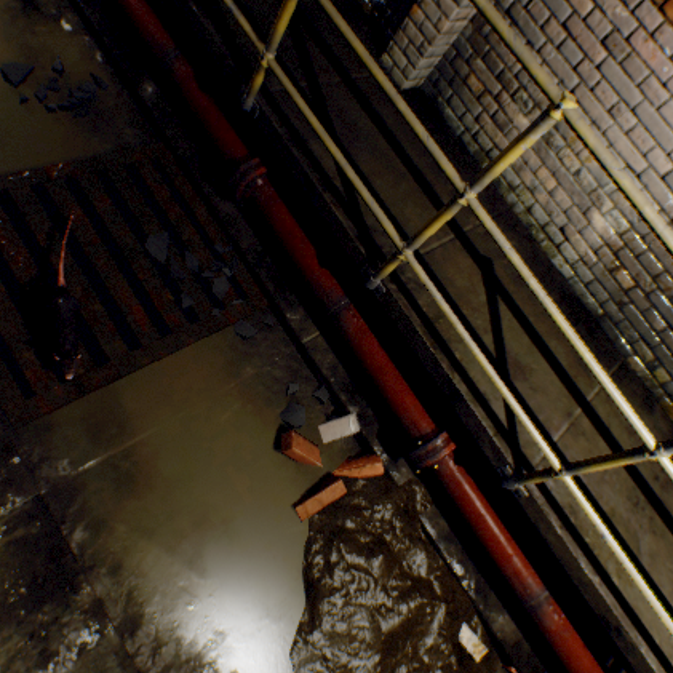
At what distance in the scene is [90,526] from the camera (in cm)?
254

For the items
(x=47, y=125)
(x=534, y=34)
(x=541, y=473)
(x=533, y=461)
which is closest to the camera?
(x=541, y=473)

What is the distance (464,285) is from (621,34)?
5.05 ft

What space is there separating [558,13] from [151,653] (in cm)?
393

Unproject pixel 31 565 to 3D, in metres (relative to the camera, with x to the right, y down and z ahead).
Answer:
(-1.33, 0.99, 2.27)

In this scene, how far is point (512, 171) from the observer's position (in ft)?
11.1

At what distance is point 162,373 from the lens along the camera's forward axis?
2.98 meters

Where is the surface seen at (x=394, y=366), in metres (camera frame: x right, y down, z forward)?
(0.34, 0.17, 3.09)

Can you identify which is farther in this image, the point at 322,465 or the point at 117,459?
the point at 322,465

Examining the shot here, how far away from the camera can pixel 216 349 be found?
3.19 m

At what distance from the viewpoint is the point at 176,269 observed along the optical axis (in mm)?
3204

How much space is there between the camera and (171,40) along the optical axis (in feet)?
10.8

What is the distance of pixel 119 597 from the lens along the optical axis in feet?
8.16

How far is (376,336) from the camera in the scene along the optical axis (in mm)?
3118

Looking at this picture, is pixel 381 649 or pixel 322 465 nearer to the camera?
pixel 381 649

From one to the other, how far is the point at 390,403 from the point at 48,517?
1.84m

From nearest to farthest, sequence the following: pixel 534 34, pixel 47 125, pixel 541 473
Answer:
pixel 541 473 < pixel 534 34 < pixel 47 125

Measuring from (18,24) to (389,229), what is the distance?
3120 mm

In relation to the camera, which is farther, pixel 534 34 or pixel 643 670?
pixel 534 34

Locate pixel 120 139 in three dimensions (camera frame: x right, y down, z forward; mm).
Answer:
(-1495, -1368, 3454)

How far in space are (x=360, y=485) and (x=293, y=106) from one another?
2321 mm

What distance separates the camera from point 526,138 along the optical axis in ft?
5.98

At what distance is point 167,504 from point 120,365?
2.61ft
